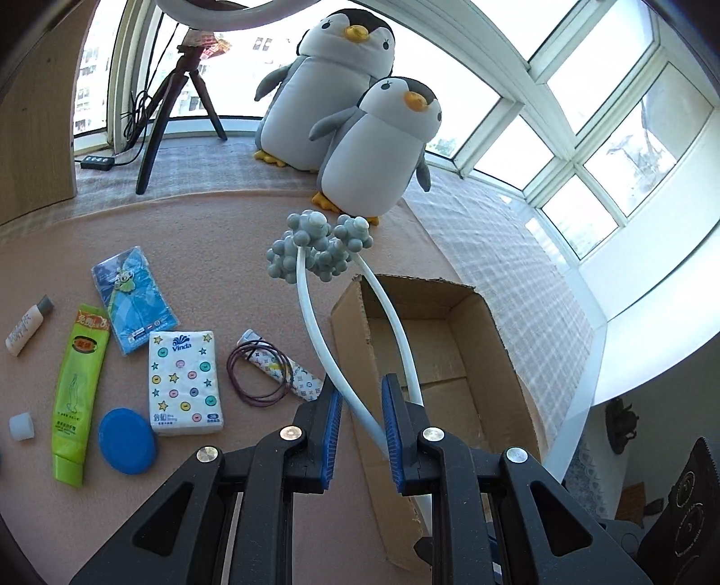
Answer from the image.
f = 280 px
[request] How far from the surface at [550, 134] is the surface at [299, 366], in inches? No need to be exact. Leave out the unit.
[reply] 46
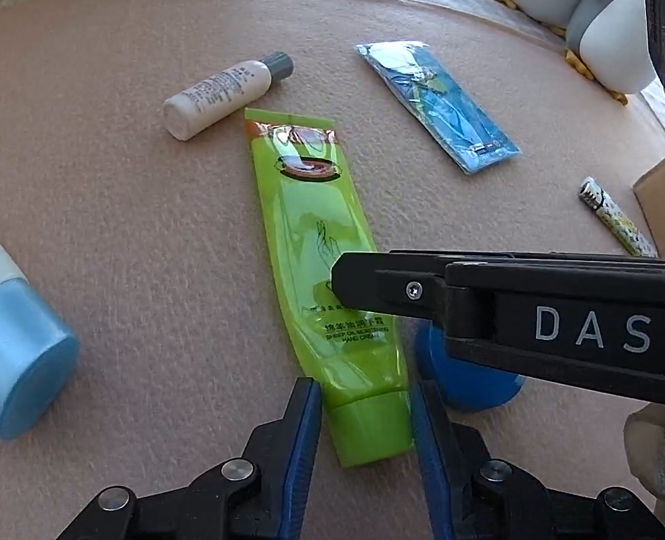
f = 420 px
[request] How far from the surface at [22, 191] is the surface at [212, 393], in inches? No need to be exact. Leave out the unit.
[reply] 5
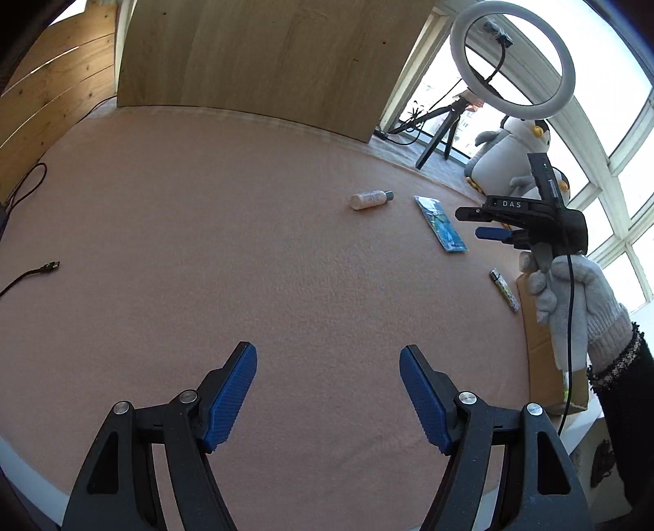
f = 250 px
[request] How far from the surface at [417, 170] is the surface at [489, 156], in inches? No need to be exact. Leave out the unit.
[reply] 9
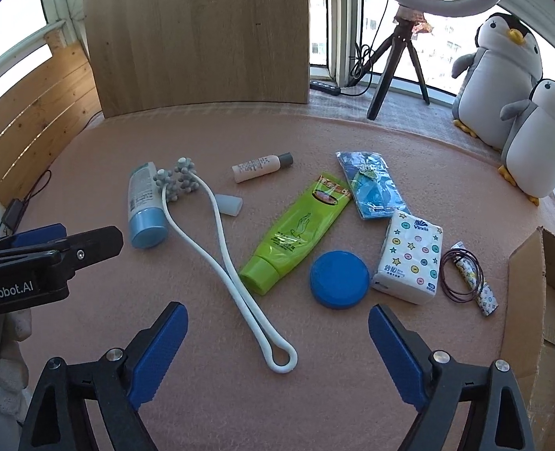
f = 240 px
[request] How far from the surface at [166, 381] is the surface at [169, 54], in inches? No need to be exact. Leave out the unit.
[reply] 21
